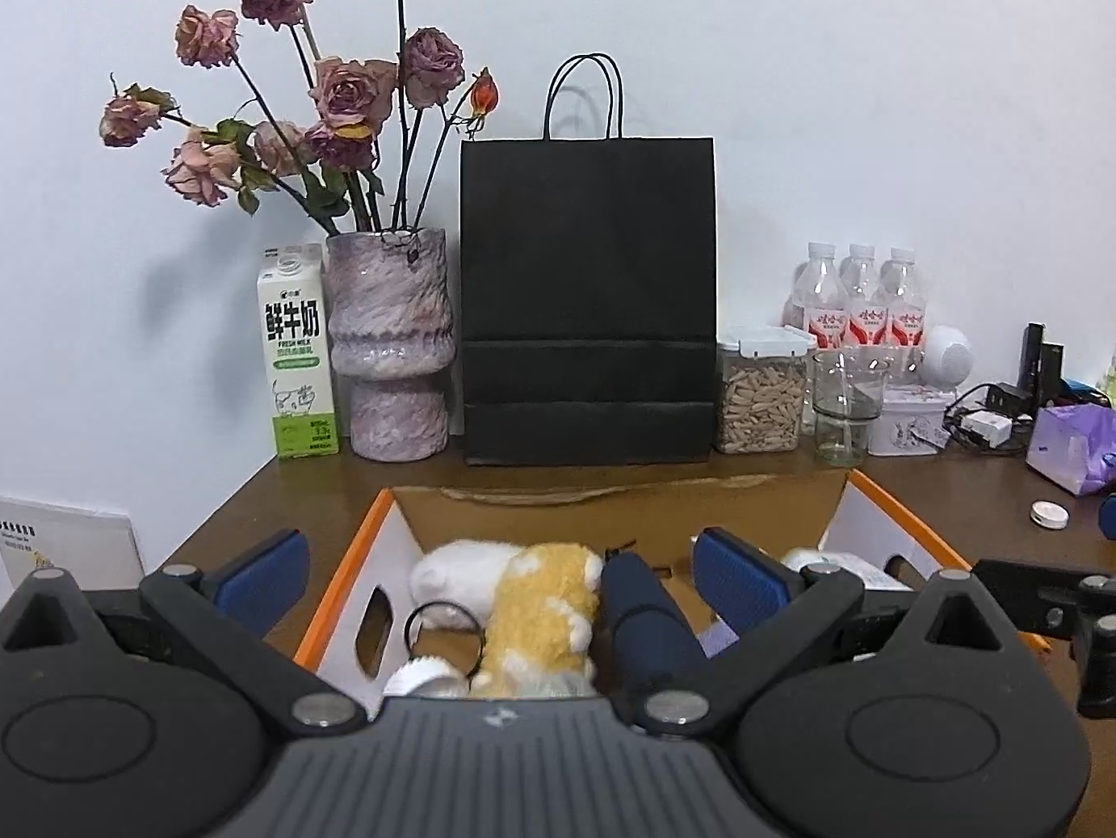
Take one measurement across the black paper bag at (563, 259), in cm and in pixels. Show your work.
True size ≈ 24.9 cm
Opposite edges: (461, 259), (715, 259)
Apparent size = 715 − 461 = 254 px
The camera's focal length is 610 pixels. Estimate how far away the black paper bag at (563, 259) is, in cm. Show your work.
Distance from the camera = focal length × true size / apparent size = 610 × 24.9 / 254 = 59.8 cm
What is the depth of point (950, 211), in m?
0.621
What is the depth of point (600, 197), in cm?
56.3
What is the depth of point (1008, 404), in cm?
61.8
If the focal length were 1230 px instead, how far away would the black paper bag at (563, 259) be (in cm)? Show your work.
Distance from the camera = focal length × true size / apparent size = 1230 × 24.9 / 254 = 120.6 cm
